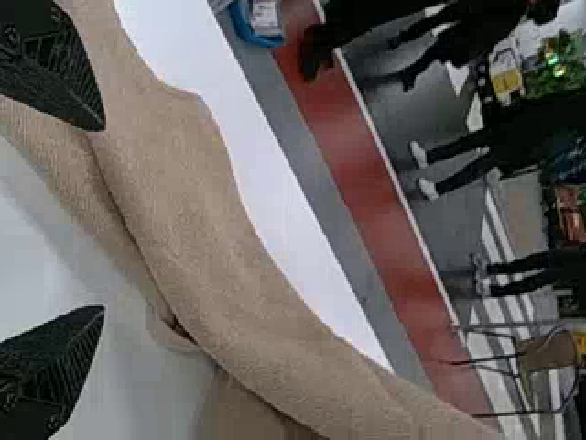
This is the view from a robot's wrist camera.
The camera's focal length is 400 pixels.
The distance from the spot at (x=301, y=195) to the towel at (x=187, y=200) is 18.4 cm.
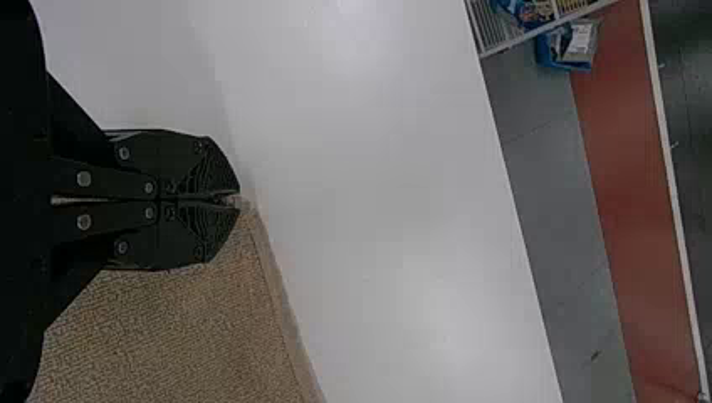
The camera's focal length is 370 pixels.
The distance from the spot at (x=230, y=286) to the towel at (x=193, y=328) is 2.8 cm.
